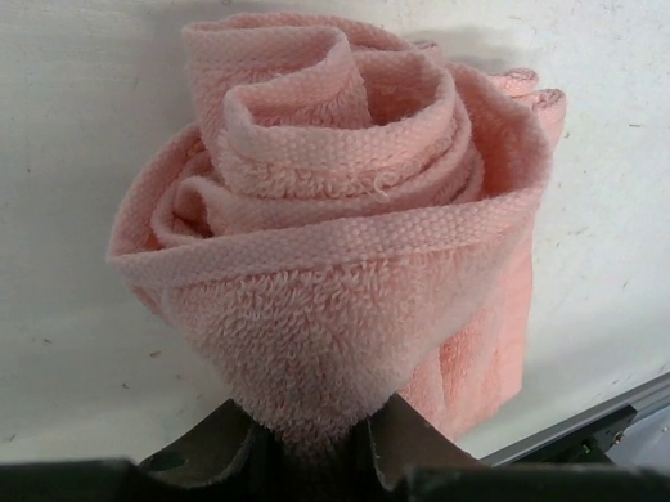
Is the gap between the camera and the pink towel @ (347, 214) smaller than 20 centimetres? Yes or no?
yes
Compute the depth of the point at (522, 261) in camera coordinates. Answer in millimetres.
I'd say 219 millimetres.
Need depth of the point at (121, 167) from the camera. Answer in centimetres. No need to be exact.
Estimated at 13 centimetres.
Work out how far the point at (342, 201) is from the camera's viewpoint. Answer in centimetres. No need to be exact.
Around 8 centimetres.
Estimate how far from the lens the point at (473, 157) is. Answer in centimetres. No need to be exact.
Maybe 11 centimetres.
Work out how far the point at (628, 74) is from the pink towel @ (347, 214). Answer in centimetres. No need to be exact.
Just about 18 centimetres.
